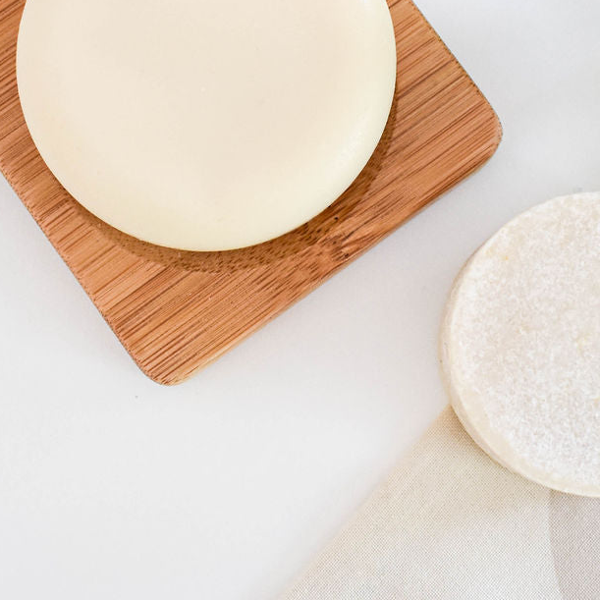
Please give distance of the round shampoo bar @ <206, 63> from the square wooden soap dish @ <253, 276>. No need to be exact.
5 centimeters
